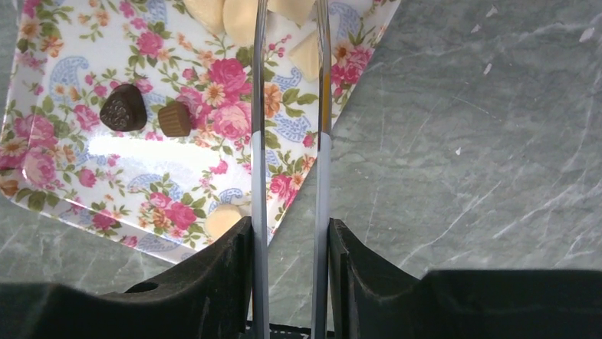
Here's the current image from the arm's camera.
**Imagine wiping the image blank with a sideways stroke beginning at the right border. Does the floral tray at (x=133, y=185) vanish ahead of the centre point?**
no

**If you stood in front of the camera looking at it, would the floral tray at (x=133, y=185) be on your right?**
yes

